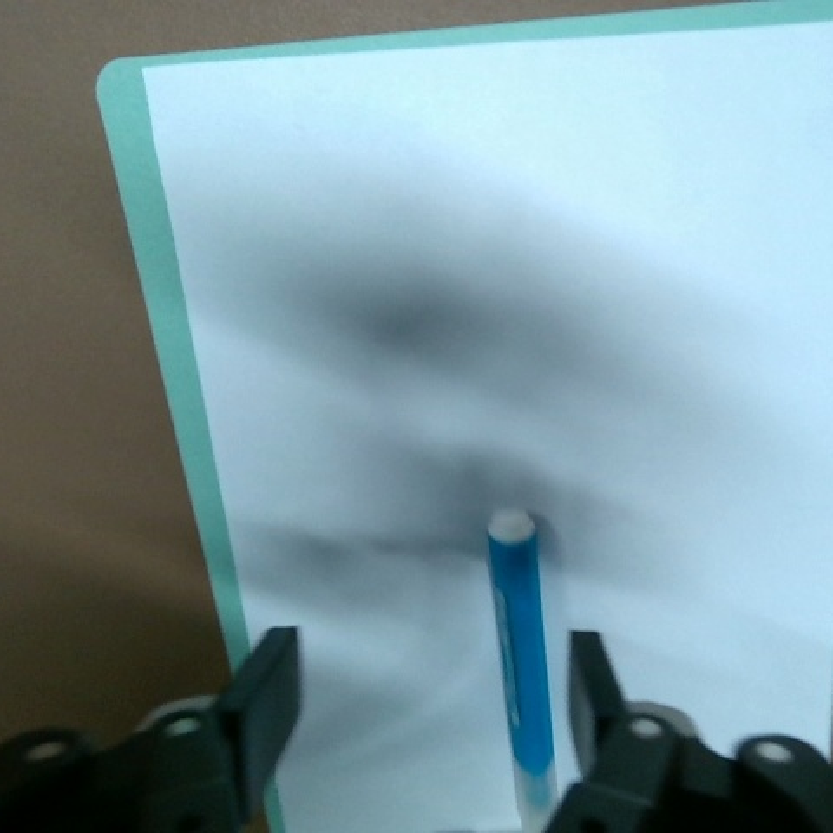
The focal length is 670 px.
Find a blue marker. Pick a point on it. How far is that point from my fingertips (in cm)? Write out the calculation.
Where the fingertips would meet: at (439, 663), depth ~ 16.4 cm
Blue marker: at (519, 669), depth ~ 23.3 cm
Forward = object depth - fingertip depth = 23.3 - 16.4 = 6.9 cm
Right of the fingertips ~ 2.4 cm
Down from the fingertips ~ 2.7 cm
Straight-line distance = sqrt(forward**2 + right**2 + down**2) = sqrt(6.9**2 + 2.4**2 + 2.7**2) = 7.8 cm
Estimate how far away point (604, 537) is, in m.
0.23
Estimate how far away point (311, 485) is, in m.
0.22
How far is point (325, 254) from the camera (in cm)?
20.2
